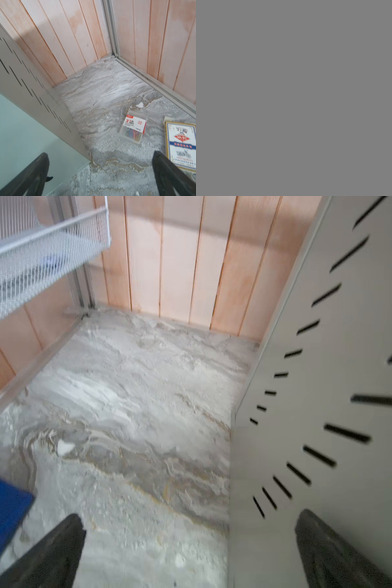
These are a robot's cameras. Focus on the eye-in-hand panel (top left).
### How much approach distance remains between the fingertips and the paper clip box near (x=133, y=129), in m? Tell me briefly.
The paper clip box near (x=133, y=129): 0.134 meters.

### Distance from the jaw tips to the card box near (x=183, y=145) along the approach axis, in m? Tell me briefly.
0.088 meters.

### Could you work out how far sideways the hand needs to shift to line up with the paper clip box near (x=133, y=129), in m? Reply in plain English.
Roughly 0.085 meters to the right for the paper clip box near (x=133, y=129).

